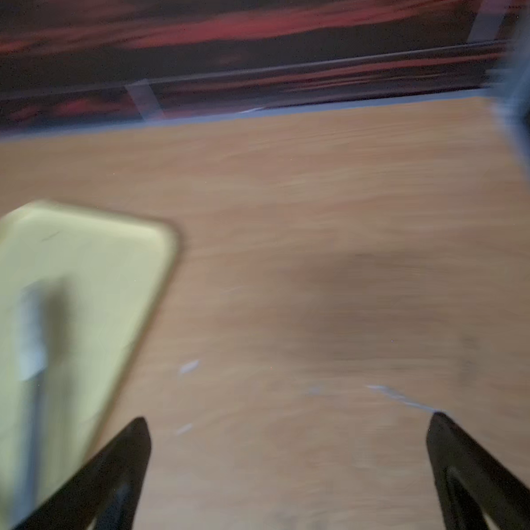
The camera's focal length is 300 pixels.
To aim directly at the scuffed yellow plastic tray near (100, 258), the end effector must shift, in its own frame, down.
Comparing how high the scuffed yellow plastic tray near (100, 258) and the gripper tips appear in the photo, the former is higher.
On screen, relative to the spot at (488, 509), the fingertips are higher.
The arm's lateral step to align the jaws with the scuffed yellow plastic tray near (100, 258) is 196 millimeters left.
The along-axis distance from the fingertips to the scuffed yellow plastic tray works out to 221 millimeters.
